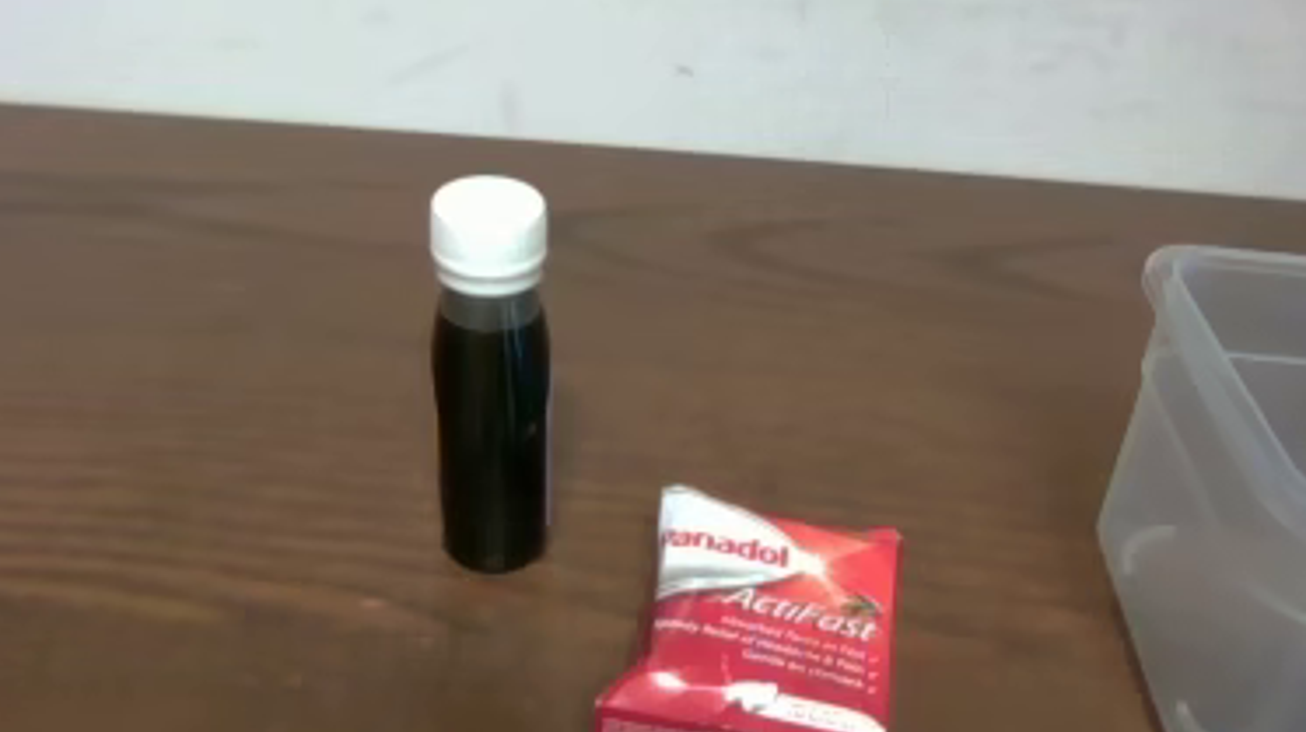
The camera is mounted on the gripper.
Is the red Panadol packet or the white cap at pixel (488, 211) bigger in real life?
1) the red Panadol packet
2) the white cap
1
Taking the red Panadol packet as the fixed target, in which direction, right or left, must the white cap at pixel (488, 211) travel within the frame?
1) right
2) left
1
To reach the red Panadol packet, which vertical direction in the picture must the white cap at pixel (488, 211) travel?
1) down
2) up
1
